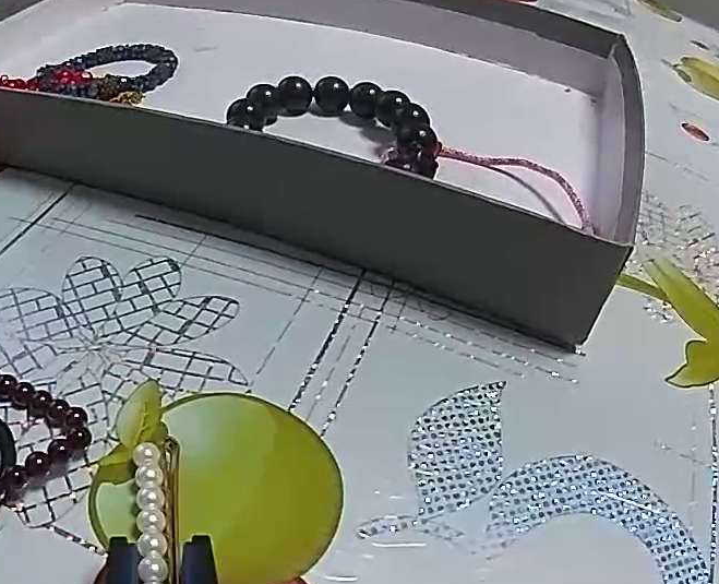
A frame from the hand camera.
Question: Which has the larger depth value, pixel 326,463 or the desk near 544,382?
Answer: The desk near 544,382

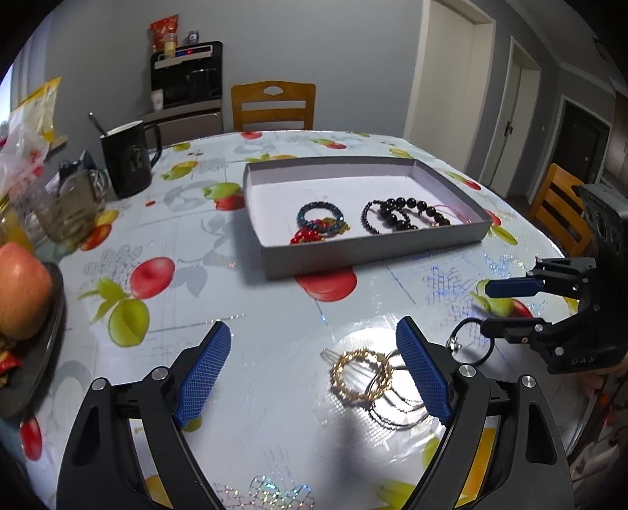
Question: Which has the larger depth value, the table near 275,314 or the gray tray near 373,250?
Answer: The gray tray

